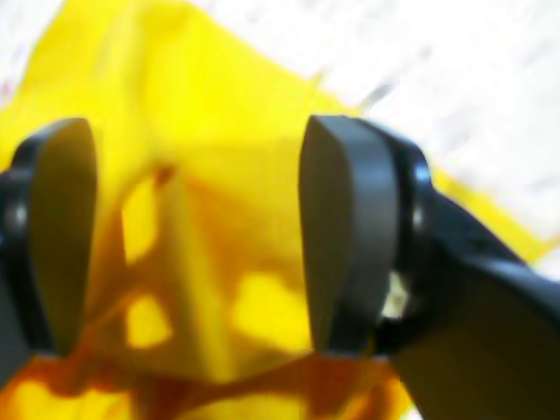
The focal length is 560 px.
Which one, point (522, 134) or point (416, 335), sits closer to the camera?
point (416, 335)

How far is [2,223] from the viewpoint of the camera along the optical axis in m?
0.081

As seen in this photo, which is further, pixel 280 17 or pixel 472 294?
pixel 280 17

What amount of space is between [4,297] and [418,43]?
8.60 inches

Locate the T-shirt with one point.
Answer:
[163,58]

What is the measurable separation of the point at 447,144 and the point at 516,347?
184mm

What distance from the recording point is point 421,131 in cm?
24.7

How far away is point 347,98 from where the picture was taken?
25.2cm

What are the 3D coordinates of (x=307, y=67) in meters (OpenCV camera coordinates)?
(0.012, -0.065, 0.257)

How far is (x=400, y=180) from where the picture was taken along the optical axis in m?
0.087

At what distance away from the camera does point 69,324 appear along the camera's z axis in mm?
98

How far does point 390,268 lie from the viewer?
0.086 meters

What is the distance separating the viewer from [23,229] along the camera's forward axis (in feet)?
0.265

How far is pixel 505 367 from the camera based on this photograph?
2.86 inches

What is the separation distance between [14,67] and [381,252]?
0.249 metres

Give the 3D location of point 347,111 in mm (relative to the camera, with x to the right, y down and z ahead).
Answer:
(28, -43, 251)
